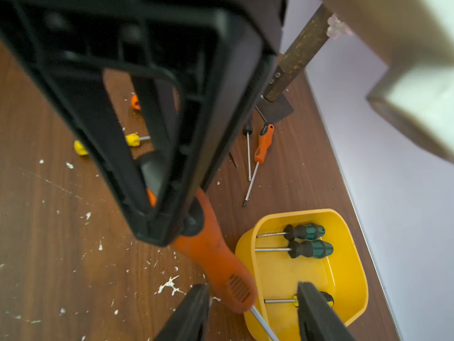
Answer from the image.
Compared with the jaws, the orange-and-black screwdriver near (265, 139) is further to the right in the image.
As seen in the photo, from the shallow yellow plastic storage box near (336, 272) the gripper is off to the left.
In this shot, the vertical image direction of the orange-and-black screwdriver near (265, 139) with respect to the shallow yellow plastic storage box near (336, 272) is up.
